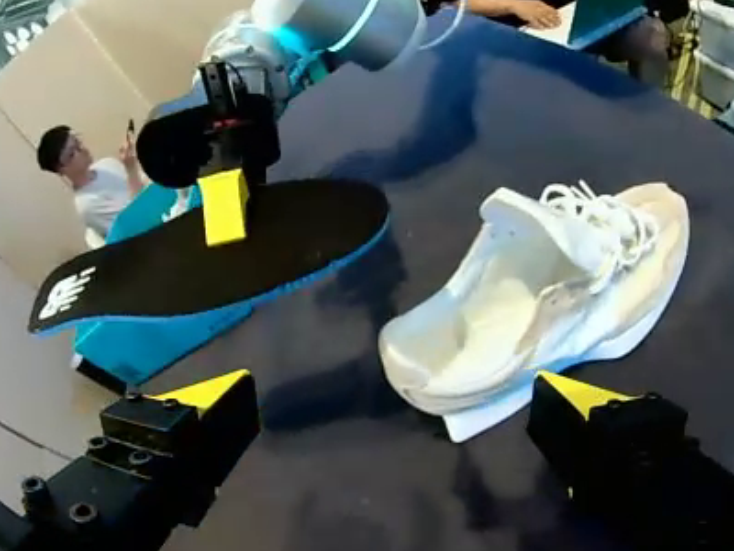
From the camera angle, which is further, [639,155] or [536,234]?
[639,155]

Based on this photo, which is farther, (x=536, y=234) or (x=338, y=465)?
(x=338, y=465)

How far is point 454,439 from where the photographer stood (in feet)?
0.96

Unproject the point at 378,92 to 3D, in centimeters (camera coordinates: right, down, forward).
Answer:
(2.1, -37.1, 73.0)

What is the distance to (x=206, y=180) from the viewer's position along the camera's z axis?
19.7 centimetres

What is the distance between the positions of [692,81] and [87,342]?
2.29 m

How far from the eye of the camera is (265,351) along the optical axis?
0.47m

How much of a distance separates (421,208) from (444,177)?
5.7 centimetres

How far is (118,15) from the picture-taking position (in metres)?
1.73

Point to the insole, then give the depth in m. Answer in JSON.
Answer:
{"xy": [208, 258], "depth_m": 0.184}

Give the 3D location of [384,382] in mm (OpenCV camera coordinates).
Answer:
(16, 105, 369)

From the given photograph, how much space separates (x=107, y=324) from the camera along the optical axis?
18.40 inches

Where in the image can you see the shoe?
(534, 289)

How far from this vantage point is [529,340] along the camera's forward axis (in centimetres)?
22.4

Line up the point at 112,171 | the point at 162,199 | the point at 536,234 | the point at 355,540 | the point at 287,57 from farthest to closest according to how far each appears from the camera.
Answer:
the point at 112,171, the point at 162,199, the point at 287,57, the point at 355,540, the point at 536,234

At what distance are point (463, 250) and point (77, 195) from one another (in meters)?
1.73

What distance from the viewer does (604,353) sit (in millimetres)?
261

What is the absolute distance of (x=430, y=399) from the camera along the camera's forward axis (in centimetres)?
25.7

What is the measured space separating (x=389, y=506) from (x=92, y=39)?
9.889 feet
